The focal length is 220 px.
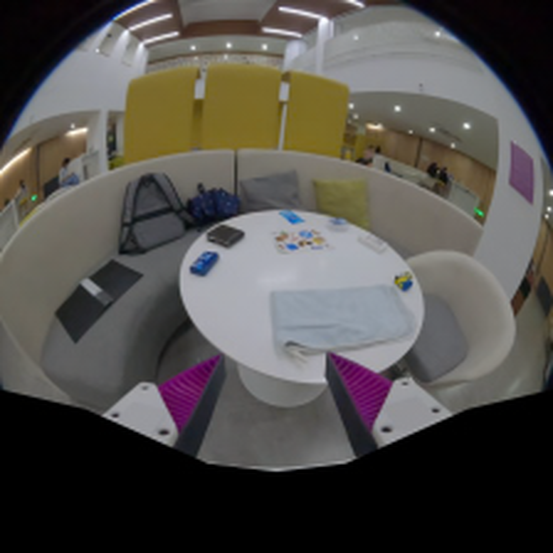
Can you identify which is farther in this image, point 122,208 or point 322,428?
point 122,208

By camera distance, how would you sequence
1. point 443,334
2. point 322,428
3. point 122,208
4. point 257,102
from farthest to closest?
point 257,102, point 122,208, point 322,428, point 443,334

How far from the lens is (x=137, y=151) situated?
111.3 cm

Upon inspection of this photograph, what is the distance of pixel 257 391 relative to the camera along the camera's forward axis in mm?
936

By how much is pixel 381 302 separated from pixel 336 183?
1.15 meters

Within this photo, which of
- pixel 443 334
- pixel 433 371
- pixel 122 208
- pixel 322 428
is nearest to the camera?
pixel 433 371

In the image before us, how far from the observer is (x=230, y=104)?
3.751 ft

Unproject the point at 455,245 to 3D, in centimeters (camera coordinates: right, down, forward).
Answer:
(124.4, -21.0, 109.7)

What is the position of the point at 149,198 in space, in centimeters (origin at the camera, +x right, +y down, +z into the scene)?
(-75.9, -45.9, 106.4)

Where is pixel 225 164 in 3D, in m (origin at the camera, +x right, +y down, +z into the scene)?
(-0.359, -0.787, 1.351)

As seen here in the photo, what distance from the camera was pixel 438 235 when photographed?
1199 mm

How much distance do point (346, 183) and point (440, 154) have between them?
25.699ft

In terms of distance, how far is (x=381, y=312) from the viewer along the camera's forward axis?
524 millimetres

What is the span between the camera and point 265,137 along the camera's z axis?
1.39 metres

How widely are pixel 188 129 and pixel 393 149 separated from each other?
856.3cm

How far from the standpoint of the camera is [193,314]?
492 mm

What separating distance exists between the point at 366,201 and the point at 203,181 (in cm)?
120.0

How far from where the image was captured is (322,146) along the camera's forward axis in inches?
60.96

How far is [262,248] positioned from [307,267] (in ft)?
0.57

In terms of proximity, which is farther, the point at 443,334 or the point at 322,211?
the point at 322,211

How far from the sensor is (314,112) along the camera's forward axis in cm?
133.5

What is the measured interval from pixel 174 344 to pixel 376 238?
3.914 ft
